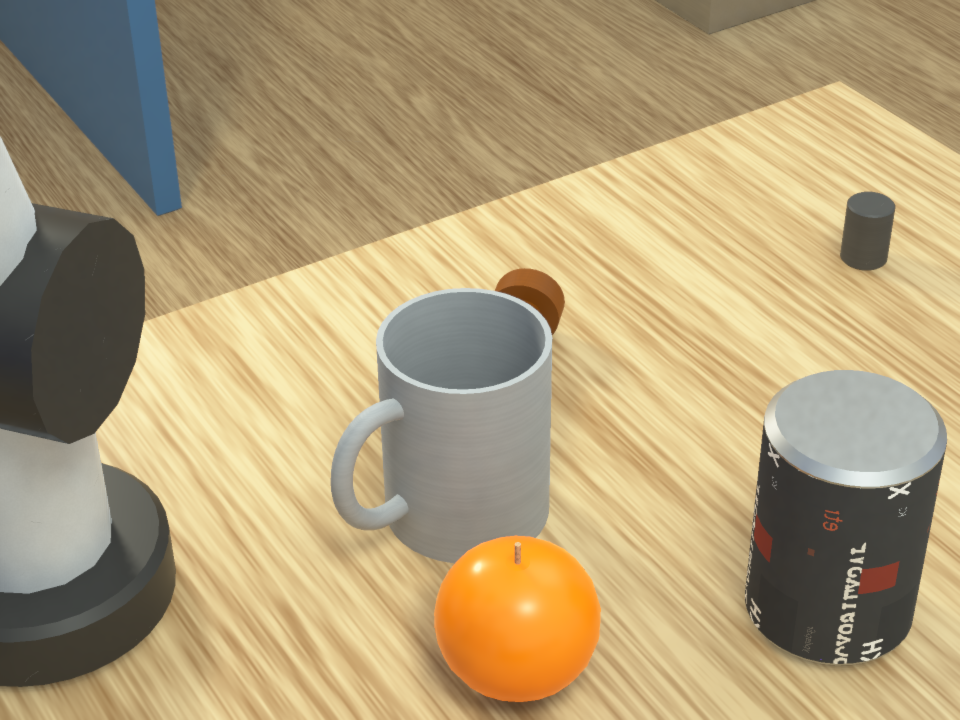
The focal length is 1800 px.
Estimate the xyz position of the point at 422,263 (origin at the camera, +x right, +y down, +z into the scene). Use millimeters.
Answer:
(-33, -55, 1025)

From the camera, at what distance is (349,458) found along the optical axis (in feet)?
2.559

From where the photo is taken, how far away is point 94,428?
0.726 meters

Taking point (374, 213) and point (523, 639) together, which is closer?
point (523, 639)

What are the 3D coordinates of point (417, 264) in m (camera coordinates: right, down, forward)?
(-0.035, -0.054, 1.024)

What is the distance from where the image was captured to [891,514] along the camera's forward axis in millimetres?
722

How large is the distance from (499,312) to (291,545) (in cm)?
14.6

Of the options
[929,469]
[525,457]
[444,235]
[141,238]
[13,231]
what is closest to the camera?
[13,231]

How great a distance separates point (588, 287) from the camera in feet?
3.295

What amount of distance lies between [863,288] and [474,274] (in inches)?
8.52

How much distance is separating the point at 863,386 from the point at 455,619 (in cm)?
19.6

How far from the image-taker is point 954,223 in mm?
1052

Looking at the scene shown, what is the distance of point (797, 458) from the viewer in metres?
0.722

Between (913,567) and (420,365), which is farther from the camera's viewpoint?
(420,365)

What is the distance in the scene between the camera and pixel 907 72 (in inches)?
106.91

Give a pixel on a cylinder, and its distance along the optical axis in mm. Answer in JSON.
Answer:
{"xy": [867, 230], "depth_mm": 998}

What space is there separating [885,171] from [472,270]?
0.271m

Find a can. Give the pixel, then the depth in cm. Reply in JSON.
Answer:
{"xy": [842, 515], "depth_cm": 72.2}

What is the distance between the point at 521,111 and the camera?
263.4 cm
